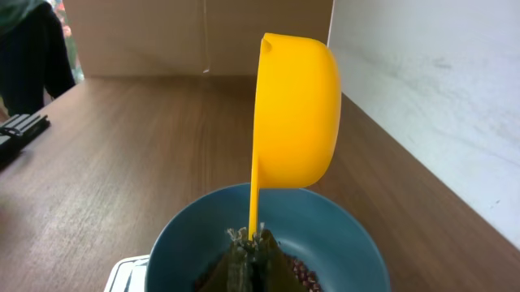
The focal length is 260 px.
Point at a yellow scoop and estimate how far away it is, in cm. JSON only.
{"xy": [298, 88], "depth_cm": 9.7}
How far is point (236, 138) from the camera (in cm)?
54.9
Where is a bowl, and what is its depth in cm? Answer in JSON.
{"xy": [318, 234], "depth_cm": 25.1}
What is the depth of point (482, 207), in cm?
38.0
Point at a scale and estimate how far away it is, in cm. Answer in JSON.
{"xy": [127, 276], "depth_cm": 26.4}
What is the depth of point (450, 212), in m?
0.386
